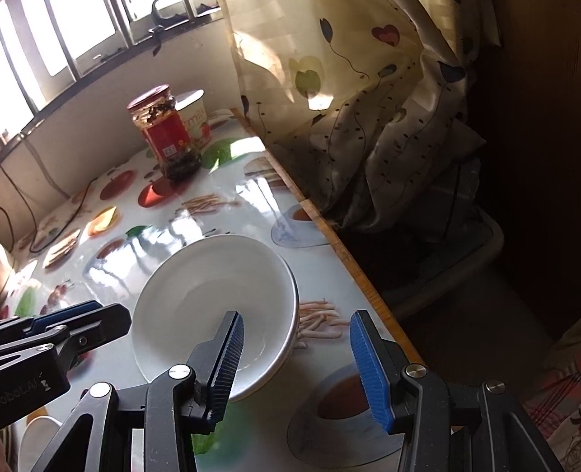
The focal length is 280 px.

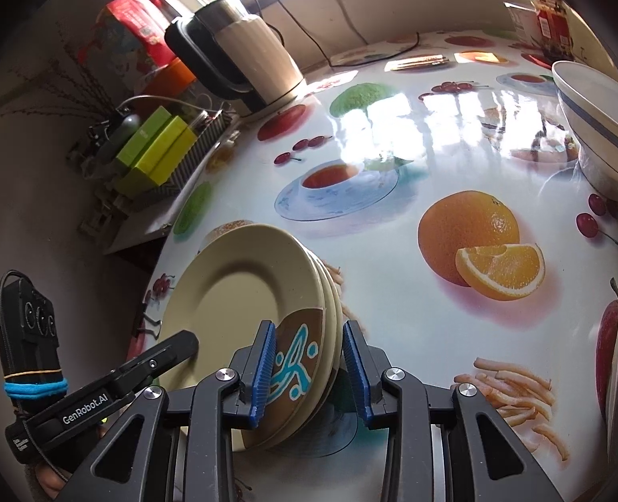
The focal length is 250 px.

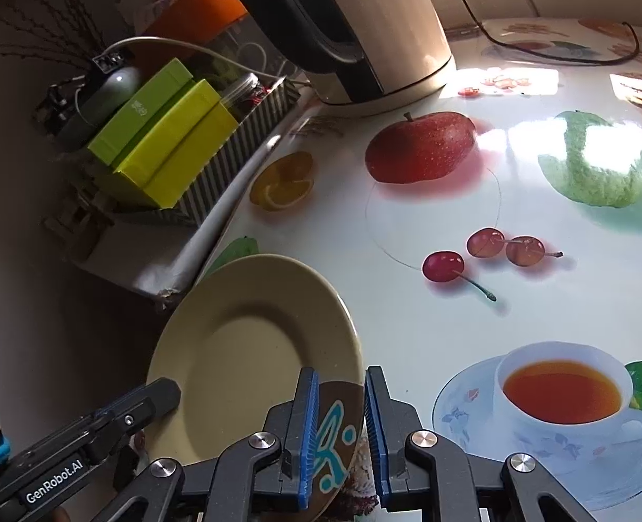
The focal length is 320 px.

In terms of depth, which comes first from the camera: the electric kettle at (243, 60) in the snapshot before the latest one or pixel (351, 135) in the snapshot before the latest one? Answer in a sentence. Between the electric kettle at (243, 60) in the snapshot before the latest one and pixel (351, 135) in the snapshot before the latest one, the one closer to the camera is pixel (351, 135) in the snapshot before the latest one.
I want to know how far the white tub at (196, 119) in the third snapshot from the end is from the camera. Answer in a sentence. The scene depth at the white tub at (196, 119) in the third snapshot from the end is 15.8in.
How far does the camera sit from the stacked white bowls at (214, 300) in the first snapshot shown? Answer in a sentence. The scene depth at the stacked white bowls at (214, 300) in the first snapshot shown is 7.0in.
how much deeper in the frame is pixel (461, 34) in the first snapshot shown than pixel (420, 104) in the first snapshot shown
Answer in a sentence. From the viewpoint, pixel (461, 34) in the first snapshot shown is farther than pixel (420, 104) in the first snapshot shown by approximately 2.5in.
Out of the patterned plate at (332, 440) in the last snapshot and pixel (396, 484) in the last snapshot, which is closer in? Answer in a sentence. Of pixel (396, 484) in the last snapshot and the patterned plate at (332, 440) in the last snapshot, the one nearer the lens is pixel (396, 484) in the last snapshot.
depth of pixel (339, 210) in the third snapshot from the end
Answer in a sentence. In camera coordinates, pixel (339, 210) in the third snapshot from the end has a depth of 19.8in.
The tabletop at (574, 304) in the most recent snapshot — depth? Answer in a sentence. The camera is separated from the tabletop at (574, 304) in the most recent snapshot by 4.1in.
